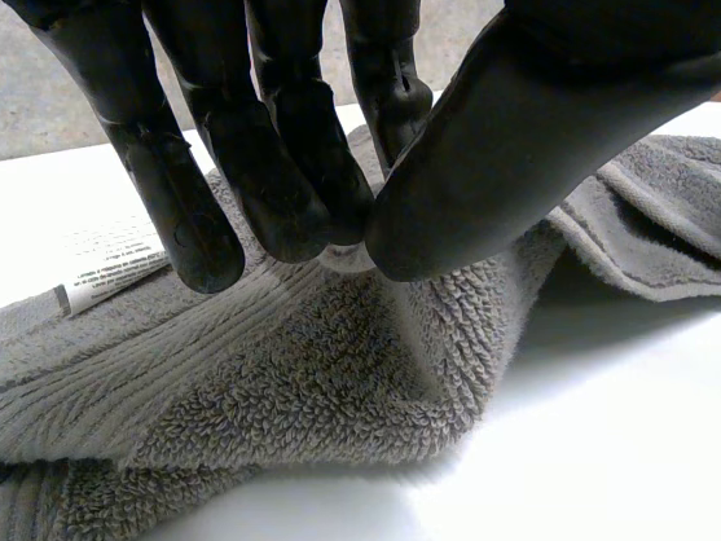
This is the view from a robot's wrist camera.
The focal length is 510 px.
The picture puts the spot at pixel x=522, y=497 at a depth of 15.1 cm.
The spot at pixel x=79, y=212 lies at roughly 41.1 cm from the camera.
As for the spot at pixel x=708, y=526 and the spot at pixel x=629, y=375, the farther away is the spot at pixel x=629, y=375.
The spot at pixel x=623, y=373 lies at roughly 19.2 cm from the camera.
Measured from the camera, the closer of the spot at pixel x=458, y=476 and the spot at pixel x=451, y=1 is the spot at pixel x=458, y=476.
distance from the spot at pixel x=623, y=373 to the spot at pixel x=79, y=212 is roughly 40.4 cm
Measured point to point, the spot at pixel x=522, y=497 and the spot at pixel x=451, y=1 are 93.0 cm apart.
